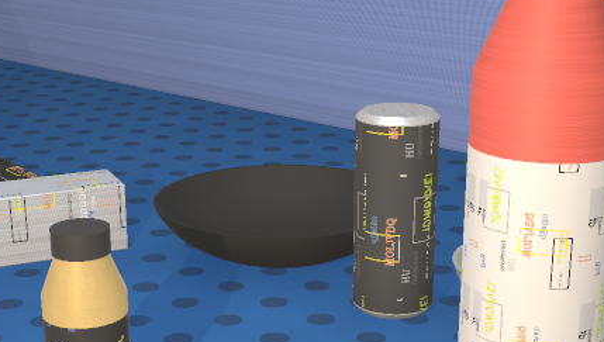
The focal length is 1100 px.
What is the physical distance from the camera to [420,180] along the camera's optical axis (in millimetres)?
690

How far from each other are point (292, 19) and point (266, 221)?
428 millimetres

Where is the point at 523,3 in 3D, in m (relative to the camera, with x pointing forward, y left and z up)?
(0.515, -0.101, 0.077)

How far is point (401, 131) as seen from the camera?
0.678 meters

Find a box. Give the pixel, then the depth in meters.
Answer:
[28, 213], 0.807 meters

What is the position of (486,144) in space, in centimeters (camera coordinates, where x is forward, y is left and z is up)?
(52.8, -8.7, 1.2)

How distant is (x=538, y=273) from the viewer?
526 mm

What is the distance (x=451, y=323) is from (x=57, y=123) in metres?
0.703

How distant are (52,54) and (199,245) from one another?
3.008 ft

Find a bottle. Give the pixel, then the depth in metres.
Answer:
[86, 338], 0.533 metres

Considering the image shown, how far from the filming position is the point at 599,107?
0.507 meters

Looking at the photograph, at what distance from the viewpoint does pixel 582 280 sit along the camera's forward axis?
20.79 inches

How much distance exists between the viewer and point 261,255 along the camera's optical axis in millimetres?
760

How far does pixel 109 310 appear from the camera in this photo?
1.757ft

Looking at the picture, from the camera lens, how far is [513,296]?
533mm
